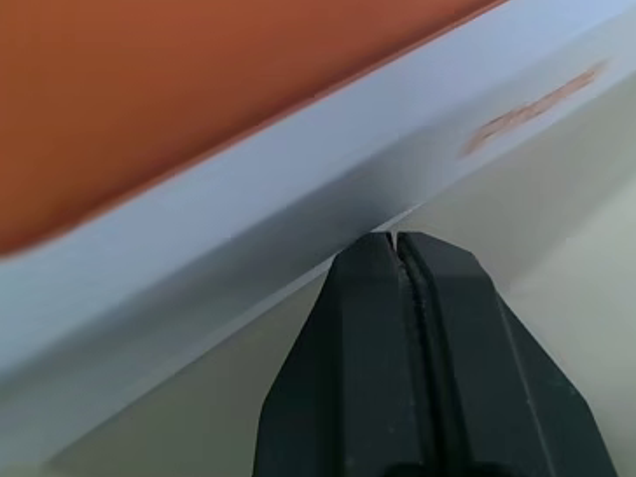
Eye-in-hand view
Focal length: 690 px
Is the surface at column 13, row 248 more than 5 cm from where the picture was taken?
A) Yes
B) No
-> A
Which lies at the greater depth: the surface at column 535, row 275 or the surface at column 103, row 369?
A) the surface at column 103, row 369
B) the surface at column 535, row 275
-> B
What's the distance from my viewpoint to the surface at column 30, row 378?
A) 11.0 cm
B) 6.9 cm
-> B
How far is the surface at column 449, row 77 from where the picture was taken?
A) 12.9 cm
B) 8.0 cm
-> B
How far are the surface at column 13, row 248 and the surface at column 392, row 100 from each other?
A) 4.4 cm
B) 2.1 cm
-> A
